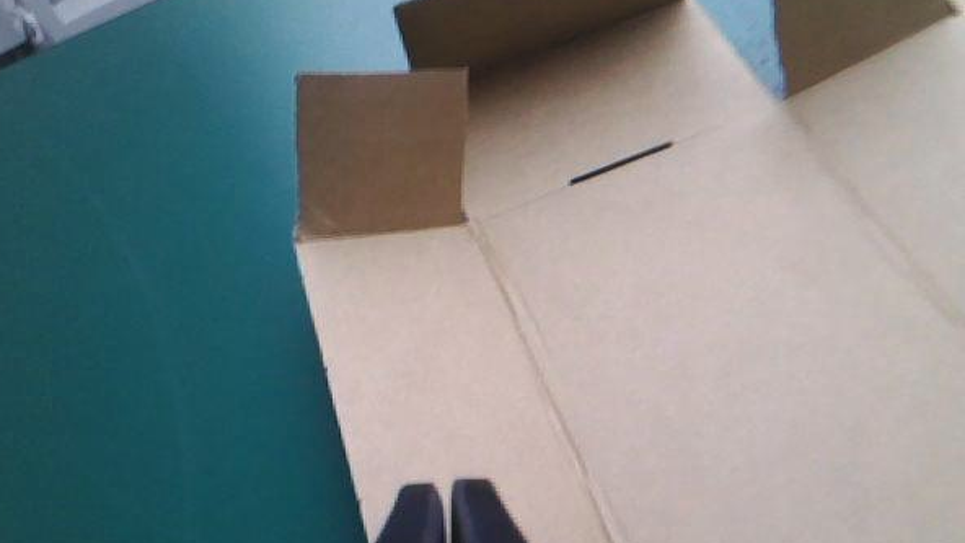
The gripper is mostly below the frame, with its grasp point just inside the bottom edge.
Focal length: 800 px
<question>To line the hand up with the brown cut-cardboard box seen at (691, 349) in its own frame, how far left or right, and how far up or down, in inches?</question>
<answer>Right 4.6 inches, then down 2.7 inches</answer>
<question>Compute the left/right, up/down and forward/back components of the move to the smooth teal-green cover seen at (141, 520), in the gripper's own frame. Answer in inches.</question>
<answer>Left 5.7 inches, then down 6.2 inches, then forward 9.5 inches</answer>
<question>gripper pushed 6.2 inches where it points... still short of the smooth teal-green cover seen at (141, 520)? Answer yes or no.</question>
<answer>Yes</answer>
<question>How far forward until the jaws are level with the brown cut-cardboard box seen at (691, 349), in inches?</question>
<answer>9.6 inches</answer>
